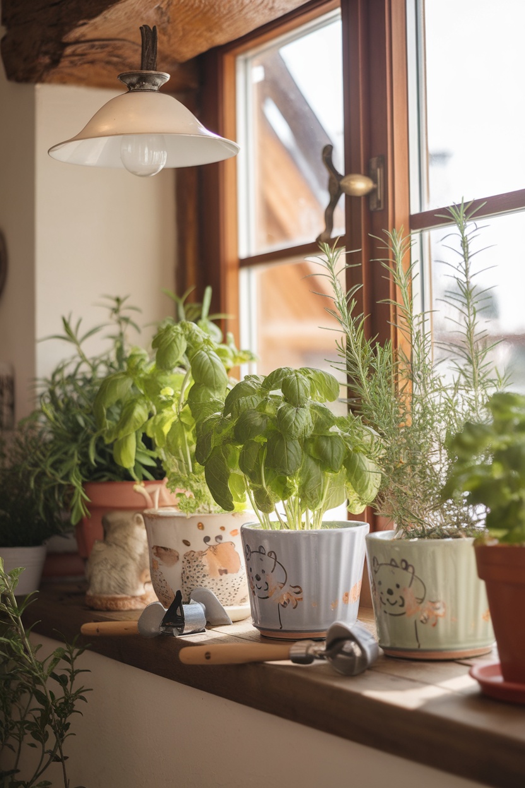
- Distance of the ribbed ceramic planter at <304, 578> from camera < 3.2 m? Yes or no?
- yes
- Which is closest to the camera between the pendant lamp at <144, 127> and the window latch at <352, 187>?
- the pendant lamp
- How far does the window latch at <352, 187> sit from the ribbed ceramic planter at <304, 578>?
- 0.51 m
- Give the 3D distance separating the animal figurine at <120, 565> and the pendant lamp at <144, 127>.
- 0.58 m
- Quick one: the surface at <430, 494> nearer the lens than the surface at <301, 230>? Yes or no?
- yes
